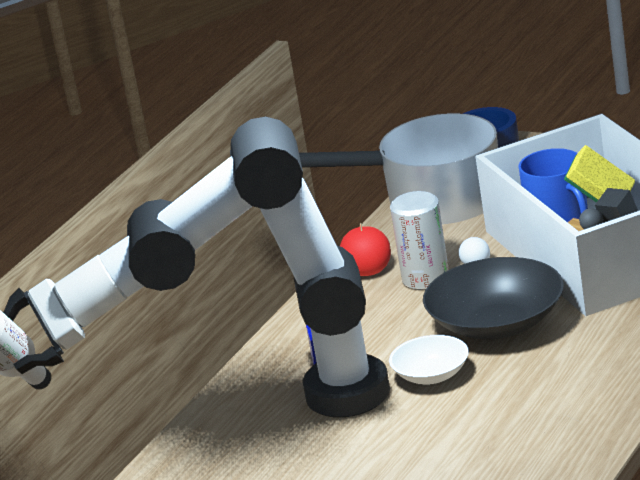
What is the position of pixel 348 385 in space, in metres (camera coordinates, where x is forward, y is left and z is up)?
(3.187, -0.036, -0.184)

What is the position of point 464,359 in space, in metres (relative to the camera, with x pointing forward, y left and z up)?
(3.212, -0.184, -0.152)

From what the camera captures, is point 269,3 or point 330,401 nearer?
point 330,401

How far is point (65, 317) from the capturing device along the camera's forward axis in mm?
3123

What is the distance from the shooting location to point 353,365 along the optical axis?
317.9 cm

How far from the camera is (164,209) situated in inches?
123.16

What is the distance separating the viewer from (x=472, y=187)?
359.2 centimetres

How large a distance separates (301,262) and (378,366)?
199mm

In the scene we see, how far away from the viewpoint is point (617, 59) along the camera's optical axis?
527.4cm

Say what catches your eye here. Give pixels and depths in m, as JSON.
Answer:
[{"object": "can", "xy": [419, 238], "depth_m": 3.406}]

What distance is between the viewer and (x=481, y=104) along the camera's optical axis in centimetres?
537.5

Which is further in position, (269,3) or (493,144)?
(269,3)

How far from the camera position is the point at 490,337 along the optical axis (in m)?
3.27

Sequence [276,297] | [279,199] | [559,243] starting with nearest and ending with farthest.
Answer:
[279,199] < [559,243] < [276,297]

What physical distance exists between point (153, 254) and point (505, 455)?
19.50 inches

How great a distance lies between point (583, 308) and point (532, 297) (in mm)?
79

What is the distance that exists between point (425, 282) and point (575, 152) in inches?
11.06

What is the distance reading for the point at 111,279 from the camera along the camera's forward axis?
3.12 meters
